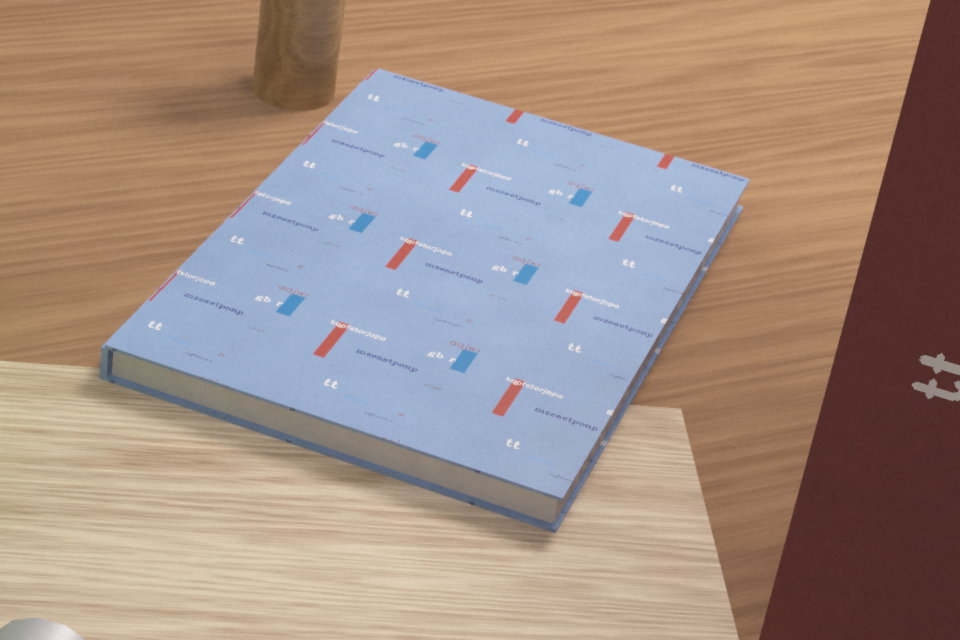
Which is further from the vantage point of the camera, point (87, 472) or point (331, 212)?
point (331, 212)

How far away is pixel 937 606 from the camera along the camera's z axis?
1.601ft

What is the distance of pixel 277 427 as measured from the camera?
0.597 meters

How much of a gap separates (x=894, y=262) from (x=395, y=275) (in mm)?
222

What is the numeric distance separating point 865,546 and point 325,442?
16.1cm

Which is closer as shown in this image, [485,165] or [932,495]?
[932,495]

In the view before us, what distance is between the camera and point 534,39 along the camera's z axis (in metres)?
0.811

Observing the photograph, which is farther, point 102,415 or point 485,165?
point 485,165

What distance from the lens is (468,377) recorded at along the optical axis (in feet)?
2.007

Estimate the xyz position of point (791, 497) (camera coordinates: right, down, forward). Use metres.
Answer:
(0.081, 0.046, 0.607)

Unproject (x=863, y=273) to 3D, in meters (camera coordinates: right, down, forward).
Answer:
(0.075, -0.009, 0.456)

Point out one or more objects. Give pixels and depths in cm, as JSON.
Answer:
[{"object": "book", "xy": [438, 295], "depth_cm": 64.3}]

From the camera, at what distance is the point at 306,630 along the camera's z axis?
537 millimetres

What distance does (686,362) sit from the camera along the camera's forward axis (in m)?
0.653

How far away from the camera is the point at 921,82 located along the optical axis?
0.433 metres

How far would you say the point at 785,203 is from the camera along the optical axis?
0.738 m

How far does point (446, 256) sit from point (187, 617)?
16.3 cm

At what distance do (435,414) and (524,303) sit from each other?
0.062 metres
